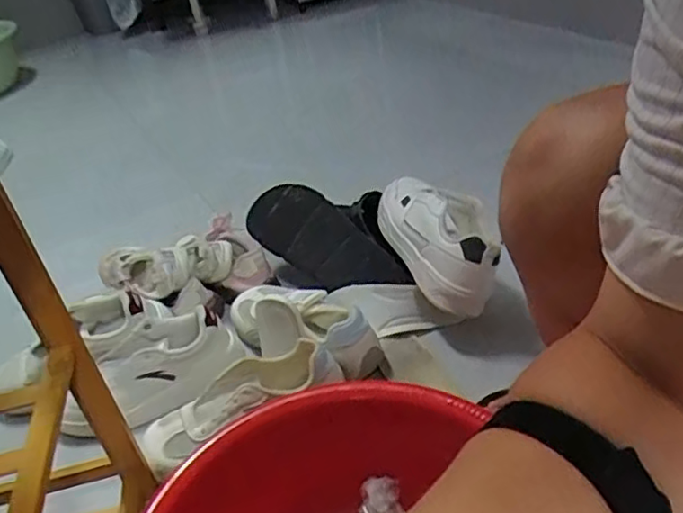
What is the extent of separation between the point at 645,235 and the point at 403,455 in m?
0.469

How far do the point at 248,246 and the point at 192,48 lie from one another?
4.359 ft

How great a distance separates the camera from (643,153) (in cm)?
26.4

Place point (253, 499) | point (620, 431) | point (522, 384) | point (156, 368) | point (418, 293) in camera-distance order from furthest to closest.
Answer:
1. point (418, 293)
2. point (156, 368)
3. point (253, 499)
4. point (522, 384)
5. point (620, 431)

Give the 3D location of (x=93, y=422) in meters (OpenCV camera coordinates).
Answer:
(-0.255, 0.171, 0.642)

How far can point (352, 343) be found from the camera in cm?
78.1

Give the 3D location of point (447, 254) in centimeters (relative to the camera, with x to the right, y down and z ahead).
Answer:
(14.0, -0.3, 81.7)

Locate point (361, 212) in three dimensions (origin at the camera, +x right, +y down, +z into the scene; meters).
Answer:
(0.033, -0.071, 1.014)

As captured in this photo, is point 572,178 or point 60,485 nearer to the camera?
point 572,178

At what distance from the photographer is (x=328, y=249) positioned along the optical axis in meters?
0.972

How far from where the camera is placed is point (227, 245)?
998mm

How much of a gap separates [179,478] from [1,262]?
0.249 m

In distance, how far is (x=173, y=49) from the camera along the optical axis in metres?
2.028

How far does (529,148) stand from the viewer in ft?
1.123

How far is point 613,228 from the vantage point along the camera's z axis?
275mm

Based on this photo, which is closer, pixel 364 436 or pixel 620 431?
pixel 620 431

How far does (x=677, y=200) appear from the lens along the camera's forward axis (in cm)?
24.9

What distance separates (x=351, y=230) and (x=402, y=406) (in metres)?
0.385

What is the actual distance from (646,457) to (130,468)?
0.583 meters

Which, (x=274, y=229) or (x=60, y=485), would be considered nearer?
(x=60, y=485)

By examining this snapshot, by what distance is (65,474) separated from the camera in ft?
2.197

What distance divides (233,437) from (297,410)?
0.069 meters

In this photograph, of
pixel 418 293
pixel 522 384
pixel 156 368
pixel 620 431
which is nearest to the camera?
pixel 620 431
